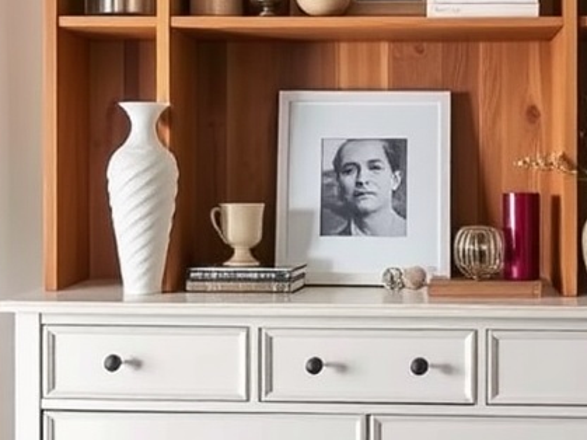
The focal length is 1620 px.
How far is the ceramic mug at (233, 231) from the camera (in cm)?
378.9
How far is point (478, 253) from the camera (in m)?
3.775
